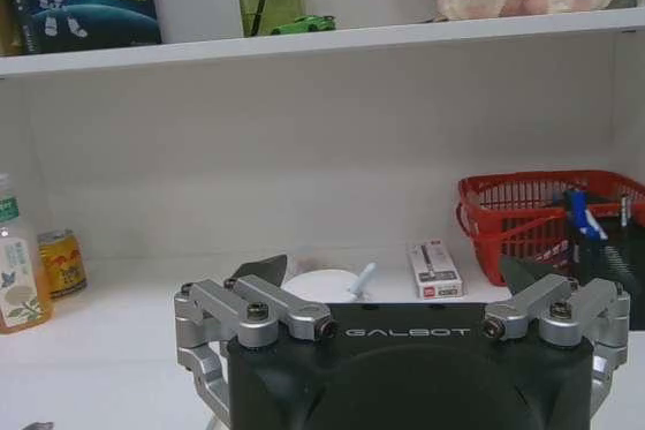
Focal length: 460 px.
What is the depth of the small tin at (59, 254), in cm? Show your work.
Physical size ≈ 9.3 cm
Opposite edges: (54, 232), (70, 292)
Apparent size = √((70 - 54)² + (292 - 232)²) = 62 px
Distance from the camera = focal length · physical size / apparent size = 460 · 9.3 / 62 = 69.0 cm
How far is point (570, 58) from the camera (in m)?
0.696
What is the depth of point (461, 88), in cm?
71.2
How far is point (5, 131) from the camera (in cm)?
71.1
